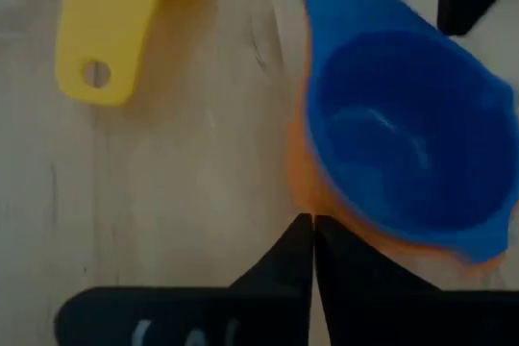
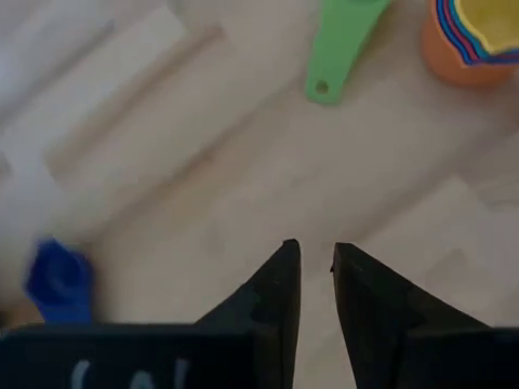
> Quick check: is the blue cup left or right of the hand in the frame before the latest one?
right
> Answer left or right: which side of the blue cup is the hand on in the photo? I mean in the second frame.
right
